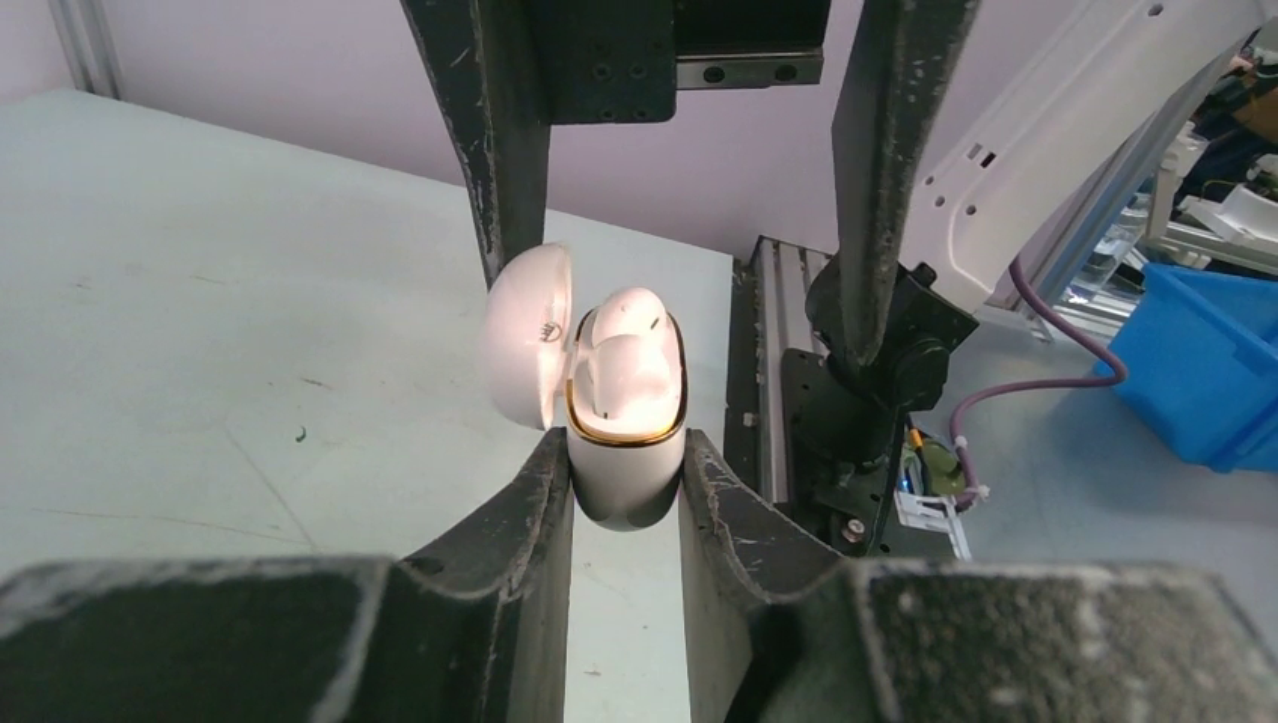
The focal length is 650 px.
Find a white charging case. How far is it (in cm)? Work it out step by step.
Location: (609, 365)
Edges: (506, 267), (677, 472)
Size in the image = √((677 - 506)² + (472 - 267)²) = 267 px
Real size ≈ 5.0 cm
Depth = focal length · real size / size in the image = 650 · 5.0 / 267 = 12.2 cm
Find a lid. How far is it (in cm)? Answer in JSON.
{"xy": [529, 294], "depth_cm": 11.6}
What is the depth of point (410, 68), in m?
0.65
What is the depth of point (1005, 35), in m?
0.56
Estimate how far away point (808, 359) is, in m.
0.53
